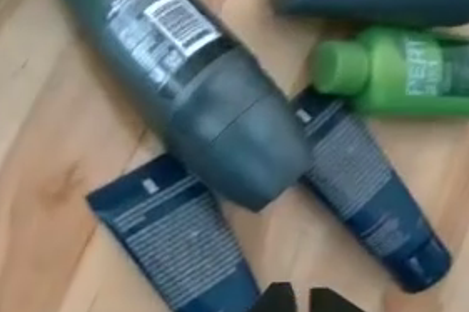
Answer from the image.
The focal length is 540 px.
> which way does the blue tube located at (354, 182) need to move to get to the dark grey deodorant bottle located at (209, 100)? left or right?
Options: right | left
left
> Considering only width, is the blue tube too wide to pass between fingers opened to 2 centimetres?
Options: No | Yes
Yes
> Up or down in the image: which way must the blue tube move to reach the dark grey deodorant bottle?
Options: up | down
up
